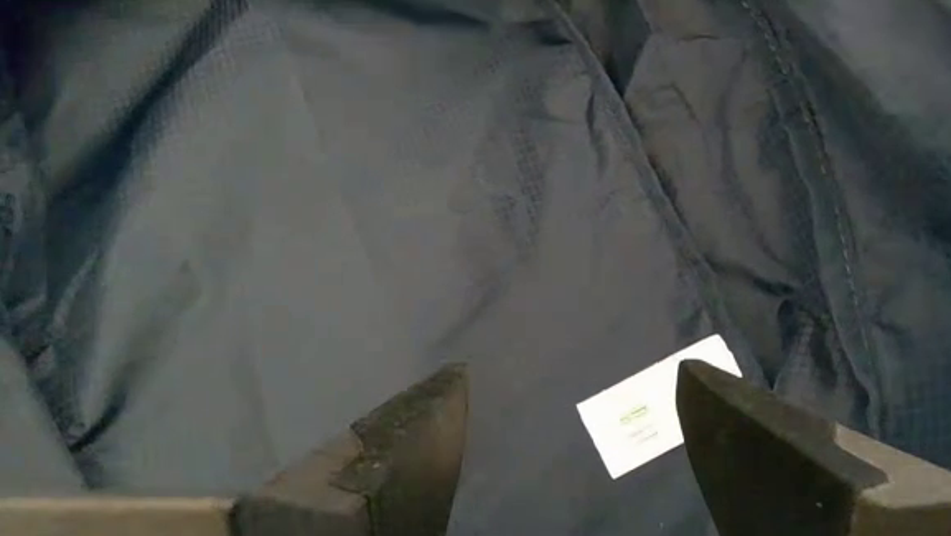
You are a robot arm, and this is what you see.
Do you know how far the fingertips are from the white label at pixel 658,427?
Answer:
13.2 cm
